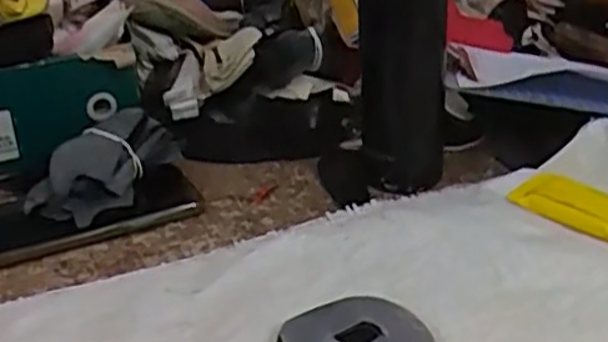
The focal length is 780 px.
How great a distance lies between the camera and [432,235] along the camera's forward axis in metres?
0.55

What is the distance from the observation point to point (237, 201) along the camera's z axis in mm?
620

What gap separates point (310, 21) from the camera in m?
0.81

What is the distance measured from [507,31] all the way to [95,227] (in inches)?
18.25

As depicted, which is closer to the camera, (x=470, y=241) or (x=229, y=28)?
(x=470, y=241)

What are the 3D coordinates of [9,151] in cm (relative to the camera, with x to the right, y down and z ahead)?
(-24.8, -1.6, 64.7)

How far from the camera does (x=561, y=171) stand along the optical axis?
0.62 m

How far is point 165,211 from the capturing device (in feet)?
1.93

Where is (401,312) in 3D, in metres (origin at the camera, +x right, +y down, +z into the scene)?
(0.059, 0.086, 0.475)

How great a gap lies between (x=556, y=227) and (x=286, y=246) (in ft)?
0.64

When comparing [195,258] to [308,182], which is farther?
[308,182]

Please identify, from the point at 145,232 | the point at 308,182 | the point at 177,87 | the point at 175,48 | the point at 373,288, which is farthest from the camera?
the point at 175,48

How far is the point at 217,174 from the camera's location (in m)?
0.67

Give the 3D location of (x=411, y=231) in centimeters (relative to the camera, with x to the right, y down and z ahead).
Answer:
(7.6, 4.3, 55.6)

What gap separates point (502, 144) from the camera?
68.3cm

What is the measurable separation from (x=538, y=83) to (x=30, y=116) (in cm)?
42.0

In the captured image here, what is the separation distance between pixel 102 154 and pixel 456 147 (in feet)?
0.98

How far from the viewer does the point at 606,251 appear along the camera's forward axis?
536 mm

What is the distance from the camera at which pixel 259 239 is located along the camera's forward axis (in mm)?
556

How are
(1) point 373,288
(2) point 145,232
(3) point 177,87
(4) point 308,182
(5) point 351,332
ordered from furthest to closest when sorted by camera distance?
1. (3) point 177,87
2. (4) point 308,182
3. (2) point 145,232
4. (1) point 373,288
5. (5) point 351,332

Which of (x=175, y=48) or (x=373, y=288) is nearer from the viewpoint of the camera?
(x=373, y=288)

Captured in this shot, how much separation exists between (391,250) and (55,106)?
0.993 ft

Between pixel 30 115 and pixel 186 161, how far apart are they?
134mm
